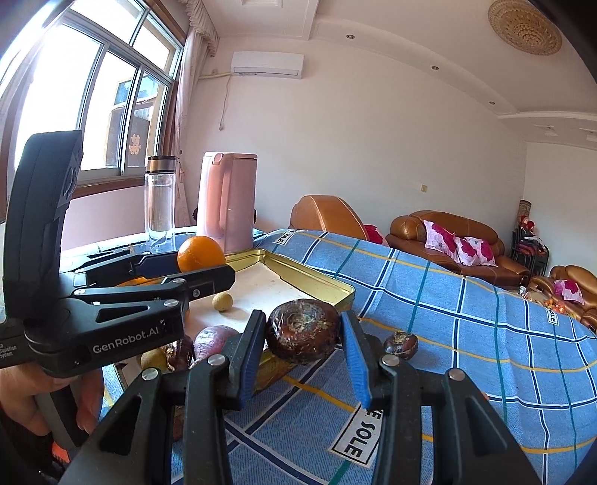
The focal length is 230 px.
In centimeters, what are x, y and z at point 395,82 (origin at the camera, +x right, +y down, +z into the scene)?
(117.4, -217.2, 205.1)

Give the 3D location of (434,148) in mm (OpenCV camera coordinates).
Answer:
(1721, -1408, 2363)

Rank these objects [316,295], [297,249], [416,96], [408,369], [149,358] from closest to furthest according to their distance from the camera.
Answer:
1. [408,369]
2. [149,358]
3. [316,295]
4. [297,249]
5. [416,96]

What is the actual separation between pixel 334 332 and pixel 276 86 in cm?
274.3

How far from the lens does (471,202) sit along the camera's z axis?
8.554ft

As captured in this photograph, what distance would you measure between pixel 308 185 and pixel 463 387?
2.551 meters

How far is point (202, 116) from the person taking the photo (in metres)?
2.069

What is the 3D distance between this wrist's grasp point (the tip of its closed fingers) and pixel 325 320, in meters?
0.024

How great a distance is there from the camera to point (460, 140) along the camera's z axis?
2.324 metres

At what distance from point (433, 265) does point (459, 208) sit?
307.2 centimetres

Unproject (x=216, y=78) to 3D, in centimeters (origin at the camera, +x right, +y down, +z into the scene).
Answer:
(-97.4, -205.8, 190.5)

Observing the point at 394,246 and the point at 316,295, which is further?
the point at 394,246

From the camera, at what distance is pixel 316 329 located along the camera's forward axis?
104 mm

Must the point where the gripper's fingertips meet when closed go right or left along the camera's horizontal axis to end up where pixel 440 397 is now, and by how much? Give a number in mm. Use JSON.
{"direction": "right", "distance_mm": 46}

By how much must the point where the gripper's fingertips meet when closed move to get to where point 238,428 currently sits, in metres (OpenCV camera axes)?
(-0.050, 0.100, 0.010)

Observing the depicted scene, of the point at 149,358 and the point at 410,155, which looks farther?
the point at 410,155

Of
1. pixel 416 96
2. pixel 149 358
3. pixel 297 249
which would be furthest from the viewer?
pixel 416 96

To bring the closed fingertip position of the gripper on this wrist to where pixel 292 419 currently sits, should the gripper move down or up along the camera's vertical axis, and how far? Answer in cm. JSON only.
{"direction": "down", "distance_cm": 9.8}

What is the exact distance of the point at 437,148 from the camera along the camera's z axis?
7.752 feet

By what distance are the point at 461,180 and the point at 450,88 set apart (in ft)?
4.599

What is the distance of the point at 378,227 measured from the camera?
104.95 inches

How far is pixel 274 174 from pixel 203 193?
82.57 inches

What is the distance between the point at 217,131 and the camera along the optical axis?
2.158m

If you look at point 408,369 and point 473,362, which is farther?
point 473,362

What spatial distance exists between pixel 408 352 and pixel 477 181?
11.823ft

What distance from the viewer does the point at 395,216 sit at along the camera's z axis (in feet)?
8.639

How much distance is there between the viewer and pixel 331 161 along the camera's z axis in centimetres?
238.5
